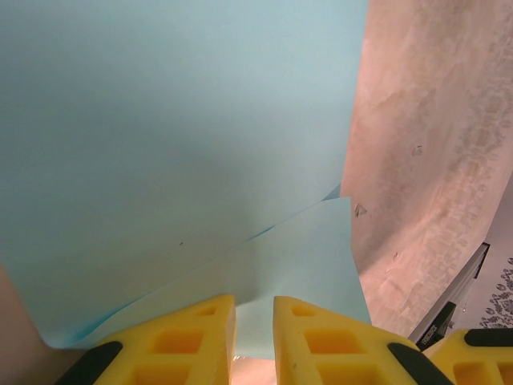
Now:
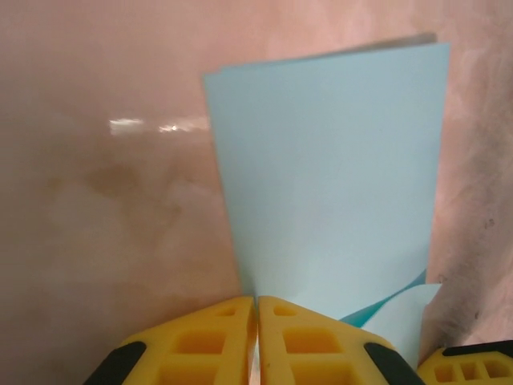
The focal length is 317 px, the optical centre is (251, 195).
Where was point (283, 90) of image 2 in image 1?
out of view
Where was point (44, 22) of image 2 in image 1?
out of view
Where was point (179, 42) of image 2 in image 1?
out of view
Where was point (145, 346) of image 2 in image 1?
on the gripper
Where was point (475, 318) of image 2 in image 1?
[393, 260]
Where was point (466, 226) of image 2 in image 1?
[393, 147]
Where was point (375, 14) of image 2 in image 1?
out of view
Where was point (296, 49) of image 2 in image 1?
out of view
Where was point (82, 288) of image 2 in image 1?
out of view
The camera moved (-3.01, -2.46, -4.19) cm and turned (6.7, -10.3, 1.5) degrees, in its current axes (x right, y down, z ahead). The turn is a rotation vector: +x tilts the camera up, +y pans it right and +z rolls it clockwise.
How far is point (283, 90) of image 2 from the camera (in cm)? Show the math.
Match in image 1: out of view, so can't triangulate
Depth ~ 8.2 cm
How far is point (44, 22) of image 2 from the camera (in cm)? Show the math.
Match in image 1: out of view, so can't triangulate
Depth ~ 5.2 cm
